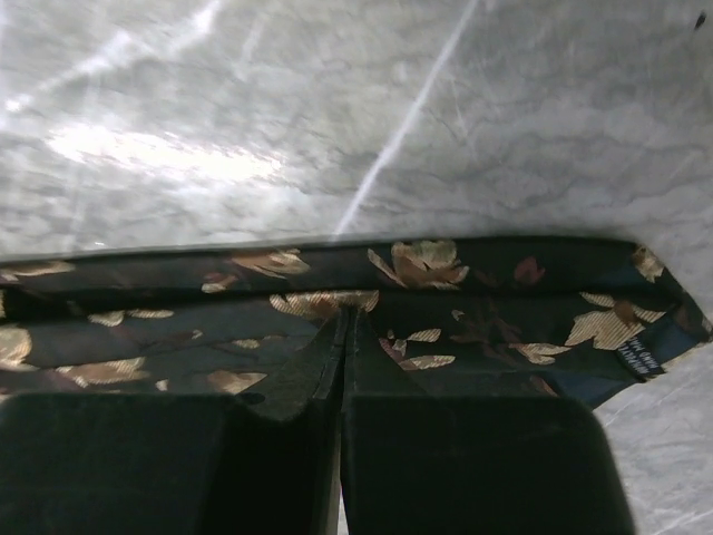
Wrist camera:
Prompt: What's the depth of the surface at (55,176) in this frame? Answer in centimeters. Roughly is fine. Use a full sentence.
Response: The surface at (55,176) is at a depth of 13 cm.

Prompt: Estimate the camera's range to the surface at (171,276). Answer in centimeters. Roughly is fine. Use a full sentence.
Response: The surface at (171,276) sits 15 cm from the camera.

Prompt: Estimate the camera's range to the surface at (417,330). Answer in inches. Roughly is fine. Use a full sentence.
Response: The depth of the surface at (417,330) is 6 in.

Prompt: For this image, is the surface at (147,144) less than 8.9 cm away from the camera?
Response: No.

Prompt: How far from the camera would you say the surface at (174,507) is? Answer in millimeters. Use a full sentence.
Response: The z-distance from the camera to the surface at (174,507) is 29 mm.

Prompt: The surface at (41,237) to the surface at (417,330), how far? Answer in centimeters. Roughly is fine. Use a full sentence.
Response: Measured point to point, the surface at (41,237) and the surface at (417,330) are 13 cm apart.

